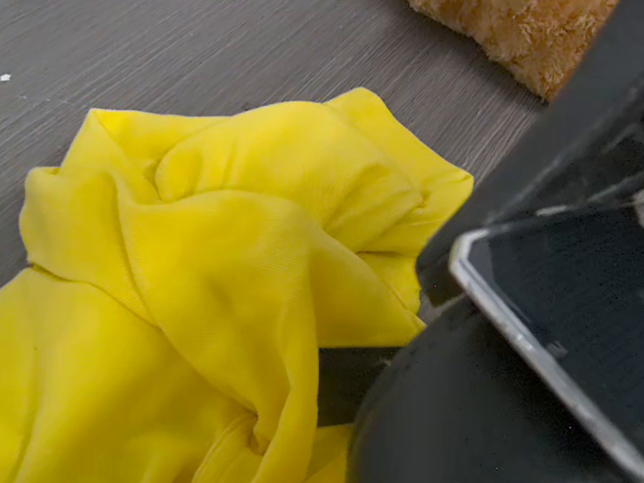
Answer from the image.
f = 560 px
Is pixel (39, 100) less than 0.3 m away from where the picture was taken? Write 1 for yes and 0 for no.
0
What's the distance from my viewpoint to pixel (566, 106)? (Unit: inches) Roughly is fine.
About 3 in
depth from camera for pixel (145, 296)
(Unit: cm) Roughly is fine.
About 23 cm
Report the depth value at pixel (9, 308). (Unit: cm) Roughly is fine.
About 24 cm
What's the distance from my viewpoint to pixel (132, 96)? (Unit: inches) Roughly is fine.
About 17 in
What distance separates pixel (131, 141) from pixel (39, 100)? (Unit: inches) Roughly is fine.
About 7 in
